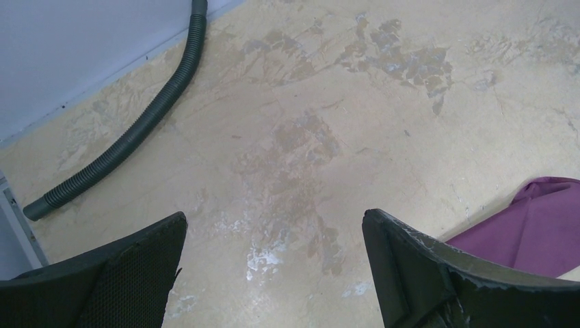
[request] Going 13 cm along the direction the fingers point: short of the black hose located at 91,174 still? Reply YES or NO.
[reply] YES
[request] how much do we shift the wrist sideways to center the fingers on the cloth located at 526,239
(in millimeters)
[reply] 283 mm to the right, more or less.
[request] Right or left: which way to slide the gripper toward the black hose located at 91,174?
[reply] That's left.
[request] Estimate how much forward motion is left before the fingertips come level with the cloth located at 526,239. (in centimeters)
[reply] Close to 8.7 cm.
